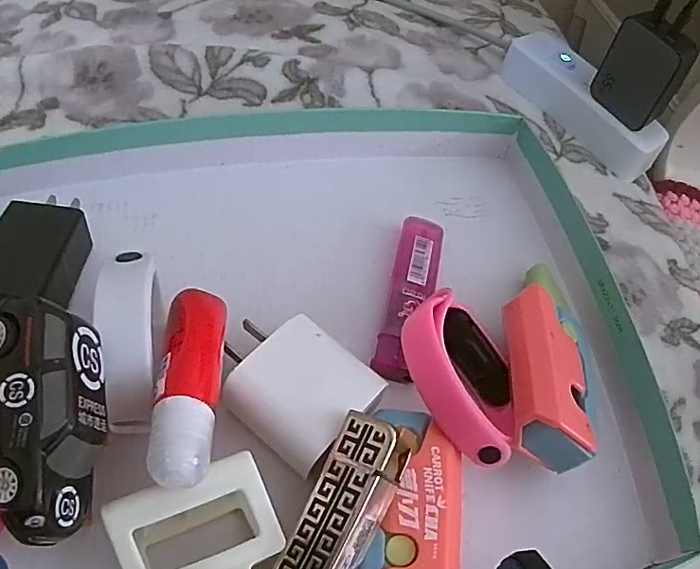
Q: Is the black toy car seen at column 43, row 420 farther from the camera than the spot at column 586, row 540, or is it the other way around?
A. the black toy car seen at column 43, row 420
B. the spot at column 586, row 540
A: B
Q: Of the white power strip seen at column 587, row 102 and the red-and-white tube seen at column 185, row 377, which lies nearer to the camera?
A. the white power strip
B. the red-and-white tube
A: B
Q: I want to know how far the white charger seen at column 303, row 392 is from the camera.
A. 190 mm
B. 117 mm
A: A
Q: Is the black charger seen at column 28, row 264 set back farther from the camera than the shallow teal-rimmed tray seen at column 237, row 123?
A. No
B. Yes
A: A
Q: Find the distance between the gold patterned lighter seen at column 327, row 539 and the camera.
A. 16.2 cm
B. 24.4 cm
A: A
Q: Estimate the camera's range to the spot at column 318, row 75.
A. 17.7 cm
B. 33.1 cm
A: B
